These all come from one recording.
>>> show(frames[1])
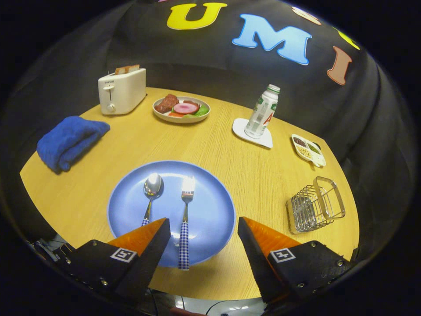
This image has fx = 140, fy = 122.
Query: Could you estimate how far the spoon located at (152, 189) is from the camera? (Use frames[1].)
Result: 23.0 cm
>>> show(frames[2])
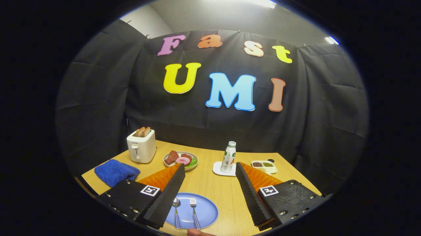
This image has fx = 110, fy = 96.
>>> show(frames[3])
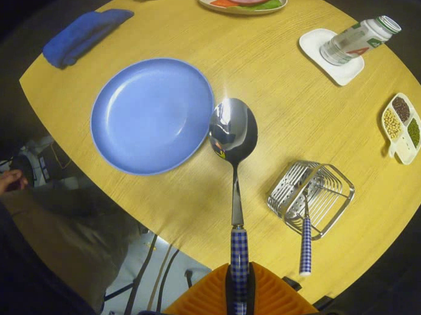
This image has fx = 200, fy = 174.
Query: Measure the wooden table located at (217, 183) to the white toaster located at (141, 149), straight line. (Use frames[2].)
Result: 43.4 cm
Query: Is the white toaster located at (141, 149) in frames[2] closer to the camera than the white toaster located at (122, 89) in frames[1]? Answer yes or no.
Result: no
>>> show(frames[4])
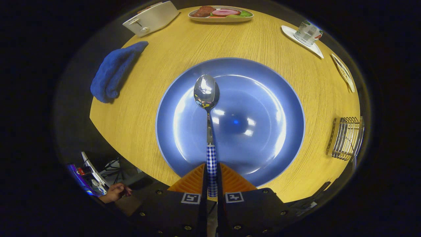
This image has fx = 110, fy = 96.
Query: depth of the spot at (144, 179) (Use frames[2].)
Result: 7.9 cm
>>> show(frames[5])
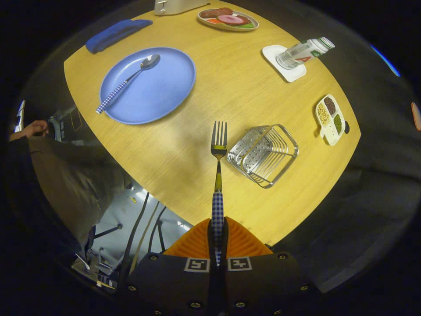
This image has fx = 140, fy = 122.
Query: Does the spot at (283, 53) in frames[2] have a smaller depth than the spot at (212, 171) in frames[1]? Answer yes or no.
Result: no
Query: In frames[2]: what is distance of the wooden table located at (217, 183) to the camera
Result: 42.7 cm
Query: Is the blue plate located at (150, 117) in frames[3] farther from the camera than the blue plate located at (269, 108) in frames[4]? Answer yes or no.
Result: yes
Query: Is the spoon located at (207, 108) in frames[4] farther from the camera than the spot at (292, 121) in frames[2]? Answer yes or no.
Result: no
